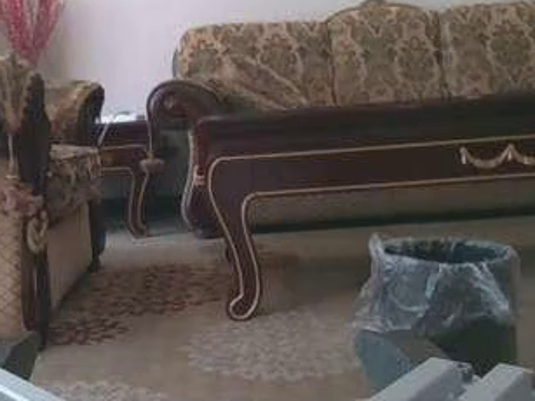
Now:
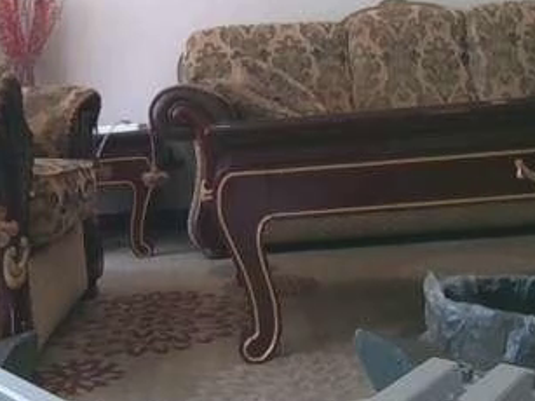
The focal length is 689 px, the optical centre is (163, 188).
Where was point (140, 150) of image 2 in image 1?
[138, 139]
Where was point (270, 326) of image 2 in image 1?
[253, 290]
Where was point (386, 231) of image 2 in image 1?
[361, 213]
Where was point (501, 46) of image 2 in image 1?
[471, 45]
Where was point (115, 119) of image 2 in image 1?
[115, 110]
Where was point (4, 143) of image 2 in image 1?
[30, 131]
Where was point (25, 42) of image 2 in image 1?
[29, 37]
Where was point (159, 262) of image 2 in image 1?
[155, 241]
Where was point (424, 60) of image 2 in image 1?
[401, 57]
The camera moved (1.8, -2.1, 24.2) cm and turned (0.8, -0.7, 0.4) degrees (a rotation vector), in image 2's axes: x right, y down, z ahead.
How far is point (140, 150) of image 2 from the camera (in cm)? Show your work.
Match in image 1: (138, 139)
Lens distortion: small
Without the rotation = (138, 139) rotated by (-0.8, 0.7, -0.4) degrees = (146, 149)
Disparity in x = 146 - 140 = 6 px, too small to triangulate
Depth: about 265.3 cm
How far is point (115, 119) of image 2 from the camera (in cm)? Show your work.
Match in image 1: (115, 110)
Lens distortion: small
Without the rotation = (115, 110) rotated by (-0.8, 0.7, -0.4) degrees = (123, 120)
Disparity in x = 123 - 115 = 8 px, too small to triangulate
Depth: about 344.4 cm
